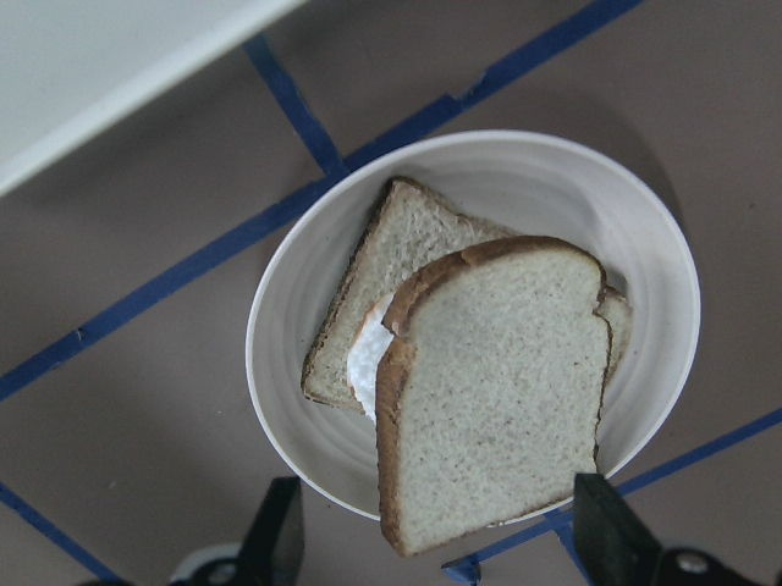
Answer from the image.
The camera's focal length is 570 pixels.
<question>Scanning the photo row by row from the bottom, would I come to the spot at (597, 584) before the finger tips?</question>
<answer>yes</answer>
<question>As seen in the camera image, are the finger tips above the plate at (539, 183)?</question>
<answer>no</answer>
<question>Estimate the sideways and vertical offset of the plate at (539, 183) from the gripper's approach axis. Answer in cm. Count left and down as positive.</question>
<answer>-4.7, -9.4</answer>
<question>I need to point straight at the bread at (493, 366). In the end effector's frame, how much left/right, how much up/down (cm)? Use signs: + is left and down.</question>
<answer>-2.8, -2.1</answer>
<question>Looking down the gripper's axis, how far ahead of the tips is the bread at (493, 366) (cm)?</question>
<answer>6.9</answer>
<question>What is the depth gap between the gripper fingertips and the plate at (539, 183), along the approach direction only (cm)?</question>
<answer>8.1</answer>
